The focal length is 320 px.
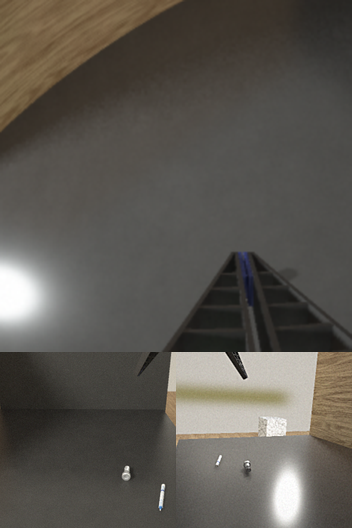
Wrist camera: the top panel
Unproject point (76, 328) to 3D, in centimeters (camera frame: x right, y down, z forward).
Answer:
(-16.9, 24.1, 45.7)

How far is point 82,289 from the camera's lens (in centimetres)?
48.2

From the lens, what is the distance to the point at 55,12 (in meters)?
0.579

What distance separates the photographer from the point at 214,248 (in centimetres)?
45.2

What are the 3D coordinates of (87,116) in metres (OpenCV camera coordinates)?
(-0.185, -0.124, 0.632)

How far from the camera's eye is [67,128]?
0.635 metres

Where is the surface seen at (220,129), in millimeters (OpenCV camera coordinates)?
(75, -79, 533)

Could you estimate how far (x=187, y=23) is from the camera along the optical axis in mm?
679

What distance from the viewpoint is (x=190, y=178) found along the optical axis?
0.510m

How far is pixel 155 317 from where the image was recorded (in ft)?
1.420

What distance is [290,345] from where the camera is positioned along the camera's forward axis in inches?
2.92

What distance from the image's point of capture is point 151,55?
65.9 centimetres
